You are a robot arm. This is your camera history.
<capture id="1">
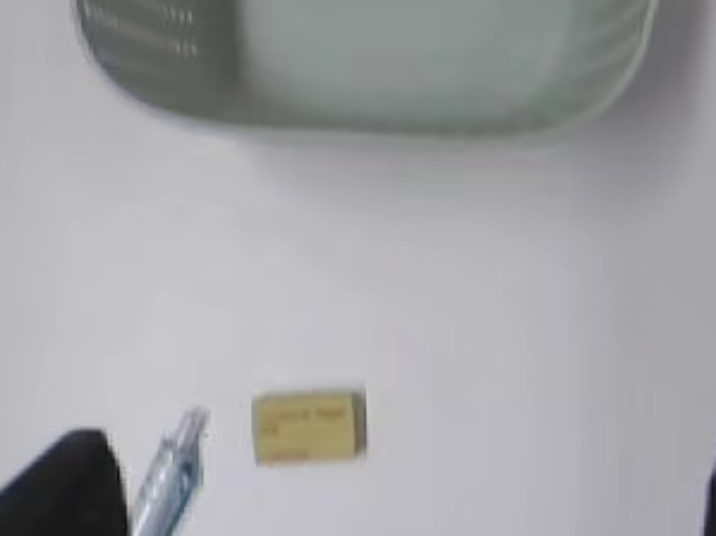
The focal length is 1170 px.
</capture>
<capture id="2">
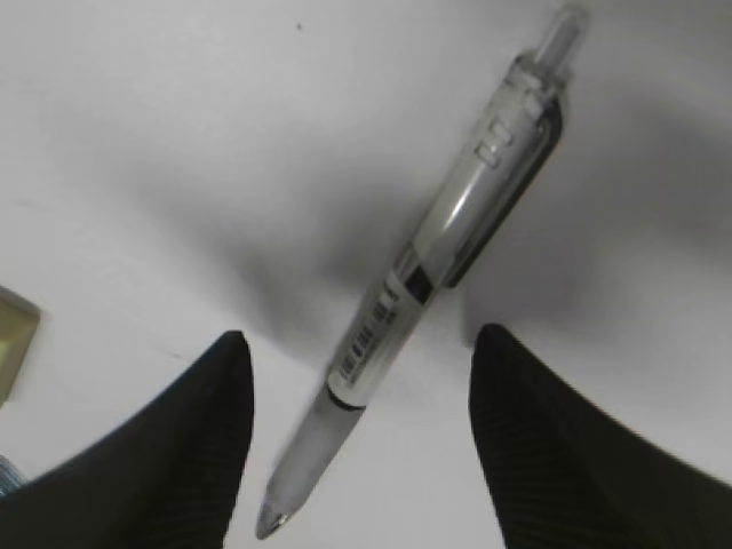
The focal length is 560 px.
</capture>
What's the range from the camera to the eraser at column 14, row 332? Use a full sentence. Along the camera's viewing axis, the eraser at column 14, row 332 is 13.3 cm out.
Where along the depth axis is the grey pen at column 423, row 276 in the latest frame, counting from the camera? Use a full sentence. The distance from the camera to the grey pen at column 423, row 276 in the latest frame is 11.8 cm.
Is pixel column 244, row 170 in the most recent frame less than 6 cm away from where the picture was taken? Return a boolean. false
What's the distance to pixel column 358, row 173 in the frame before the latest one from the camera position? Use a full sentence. Seen from the camera, pixel column 358, row 173 in the frame before the latest one lies at a depth of 38.0 cm.
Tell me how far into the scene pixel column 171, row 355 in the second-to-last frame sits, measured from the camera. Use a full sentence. Pixel column 171, row 355 in the second-to-last frame has a depth from the camera of 38.5 cm.
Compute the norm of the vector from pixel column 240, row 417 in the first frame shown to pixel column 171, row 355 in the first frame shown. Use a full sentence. The distance separating pixel column 240, row 417 in the first frame shown and pixel column 171, row 355 in the first frame shown is roughly 3.0 cm.
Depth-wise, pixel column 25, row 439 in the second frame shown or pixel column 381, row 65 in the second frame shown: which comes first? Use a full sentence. Of pixel column 25, row 439 in the second frame shown and pixel column 381, row 65 in the second frame shown, nearest the camera position is pixel column 381, row 65 in the second frame shown.
